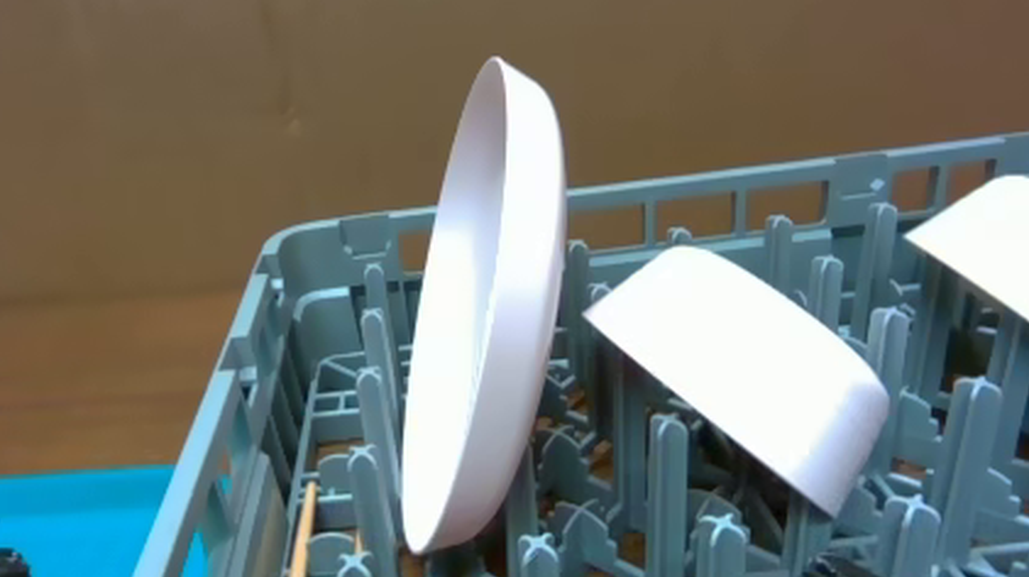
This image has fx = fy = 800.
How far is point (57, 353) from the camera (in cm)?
58.8
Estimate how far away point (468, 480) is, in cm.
23.7
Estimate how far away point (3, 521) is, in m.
0.413
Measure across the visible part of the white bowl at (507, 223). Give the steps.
Real size ≈ 15.0 cm
Opposite edges: (450, 544), (525, 76)
Apparent size = √((525 - 450)² + (544 - 76)²) = 474 px
